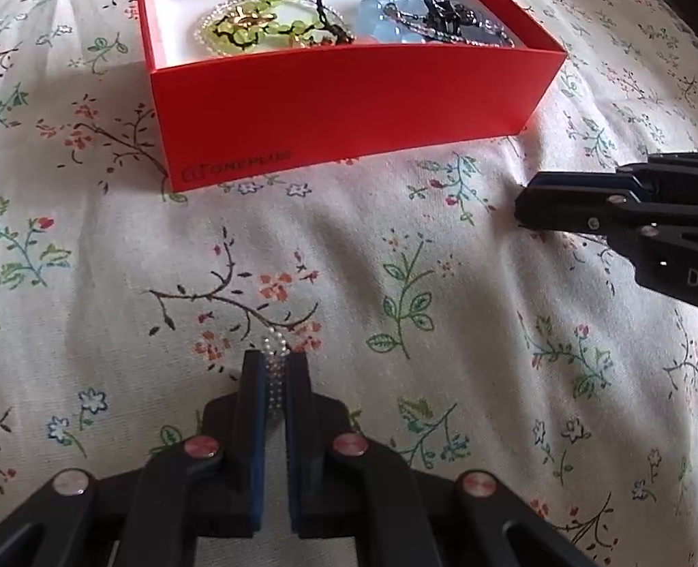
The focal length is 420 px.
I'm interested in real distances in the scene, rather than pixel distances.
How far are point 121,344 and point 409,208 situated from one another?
4.47 inches

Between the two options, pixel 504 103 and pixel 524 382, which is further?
pixel 504 103

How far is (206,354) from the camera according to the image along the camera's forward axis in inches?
4.74

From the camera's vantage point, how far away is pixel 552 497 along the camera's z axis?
126 millimetres

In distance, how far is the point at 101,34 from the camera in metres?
0.166

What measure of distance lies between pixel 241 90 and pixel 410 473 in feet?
0.366

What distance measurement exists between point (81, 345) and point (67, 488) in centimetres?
6.2

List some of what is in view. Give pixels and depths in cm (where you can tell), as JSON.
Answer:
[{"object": "red box", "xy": [345, 117], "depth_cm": 14.3}, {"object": "green bead bracelet", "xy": [262, 24]}, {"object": "floral bedspread", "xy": [17, 253], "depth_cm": 11.1}]

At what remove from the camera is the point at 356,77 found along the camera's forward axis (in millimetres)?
127

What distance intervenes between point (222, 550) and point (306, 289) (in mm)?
86

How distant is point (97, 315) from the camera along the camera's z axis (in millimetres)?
114

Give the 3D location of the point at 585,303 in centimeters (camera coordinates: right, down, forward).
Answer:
(10.3, 1.0, 16.1)

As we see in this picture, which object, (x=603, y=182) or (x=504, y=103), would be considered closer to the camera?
(x=603, y=182)

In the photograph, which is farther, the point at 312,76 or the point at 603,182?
the point at 603,182

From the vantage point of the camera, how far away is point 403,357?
0.450 feet

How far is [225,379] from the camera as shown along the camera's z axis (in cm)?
11.9

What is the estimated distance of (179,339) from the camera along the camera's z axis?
0.392 feet

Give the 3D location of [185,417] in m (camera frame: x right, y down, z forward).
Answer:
(-0.046, 0.040, 0.111)
